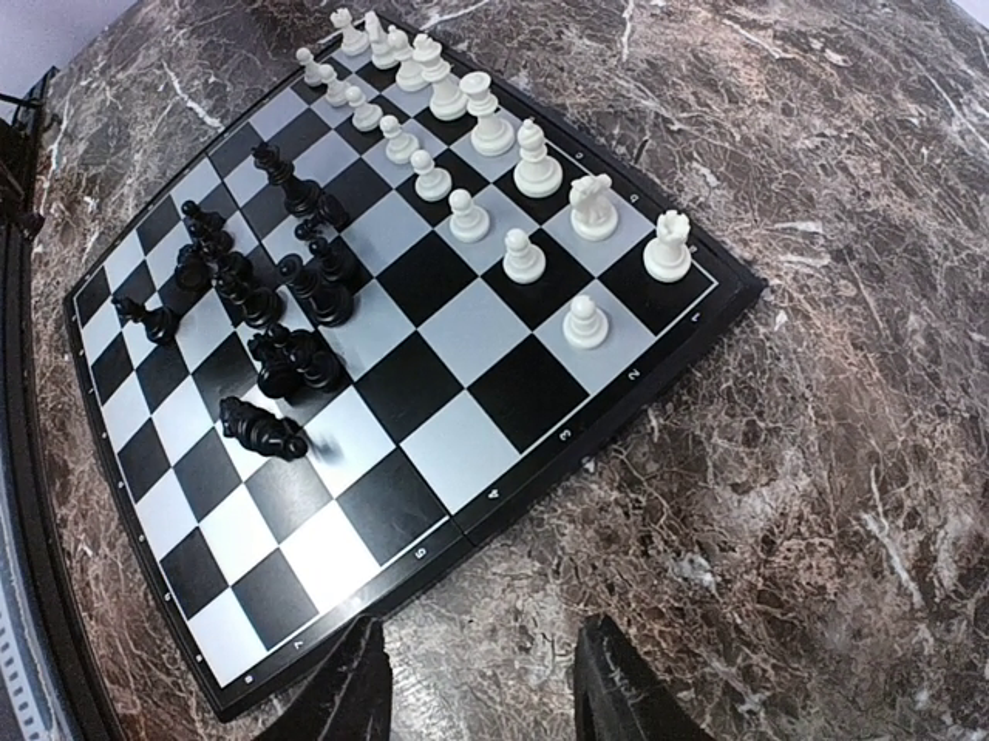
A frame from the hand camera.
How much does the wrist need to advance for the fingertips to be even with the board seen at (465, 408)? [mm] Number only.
103
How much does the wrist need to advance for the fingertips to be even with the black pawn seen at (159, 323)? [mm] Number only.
153
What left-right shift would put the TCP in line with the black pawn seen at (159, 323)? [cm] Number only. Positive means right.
-15.9
